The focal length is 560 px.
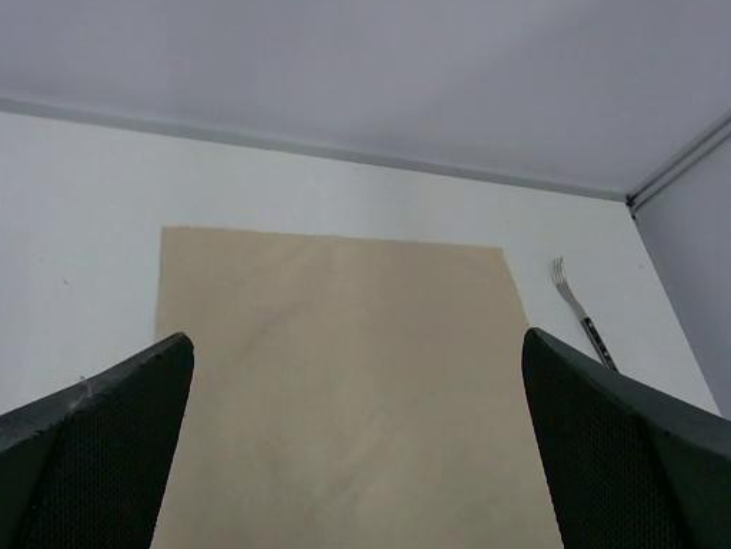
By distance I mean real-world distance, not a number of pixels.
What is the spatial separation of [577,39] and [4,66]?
0.706 meters

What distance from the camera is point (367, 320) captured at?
700 mm

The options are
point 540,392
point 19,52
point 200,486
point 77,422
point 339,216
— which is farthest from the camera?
point 339,216

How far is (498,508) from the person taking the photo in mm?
645

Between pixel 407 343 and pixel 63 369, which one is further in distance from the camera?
pixel 407 343

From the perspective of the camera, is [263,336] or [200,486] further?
[263,336]

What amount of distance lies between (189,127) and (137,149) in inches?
3.07

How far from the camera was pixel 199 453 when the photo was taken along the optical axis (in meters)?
0.553

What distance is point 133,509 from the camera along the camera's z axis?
0.109m

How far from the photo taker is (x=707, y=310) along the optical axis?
3.112 ft

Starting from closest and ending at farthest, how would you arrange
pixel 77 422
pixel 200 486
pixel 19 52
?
pixel 77 422 → pixel 200 486 → pixel 19 52

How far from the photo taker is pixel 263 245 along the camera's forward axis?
69.8 cm

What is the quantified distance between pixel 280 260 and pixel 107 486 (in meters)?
0.603

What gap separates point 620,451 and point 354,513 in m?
0.539

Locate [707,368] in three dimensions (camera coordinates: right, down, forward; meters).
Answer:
(0.557, 0.152, 0.916)

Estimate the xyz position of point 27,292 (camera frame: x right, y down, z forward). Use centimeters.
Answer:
(-34.7, 1.8, 56.5)

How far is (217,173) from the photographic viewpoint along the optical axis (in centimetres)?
72.8

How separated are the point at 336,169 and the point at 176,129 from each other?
22.7 cm

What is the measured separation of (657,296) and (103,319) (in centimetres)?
84.5

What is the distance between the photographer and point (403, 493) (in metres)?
0.612

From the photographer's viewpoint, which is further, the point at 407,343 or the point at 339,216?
the point at 339,216

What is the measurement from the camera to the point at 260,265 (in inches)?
26.91

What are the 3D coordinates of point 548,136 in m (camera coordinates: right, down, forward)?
(0.294, -0.222, 0.894)
